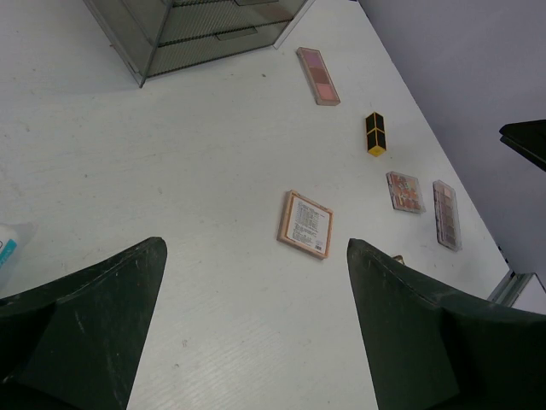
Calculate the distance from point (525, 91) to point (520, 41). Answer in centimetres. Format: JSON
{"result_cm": 9.2}

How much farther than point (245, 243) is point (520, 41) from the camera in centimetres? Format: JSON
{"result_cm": 23.6}

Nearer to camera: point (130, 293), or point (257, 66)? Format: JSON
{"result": "point (130, 293)"}

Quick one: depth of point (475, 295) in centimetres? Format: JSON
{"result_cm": 58.0}

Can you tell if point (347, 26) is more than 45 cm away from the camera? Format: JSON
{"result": true}

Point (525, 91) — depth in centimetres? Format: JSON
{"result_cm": 62.8}

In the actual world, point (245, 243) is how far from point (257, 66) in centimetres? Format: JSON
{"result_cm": 27.4}

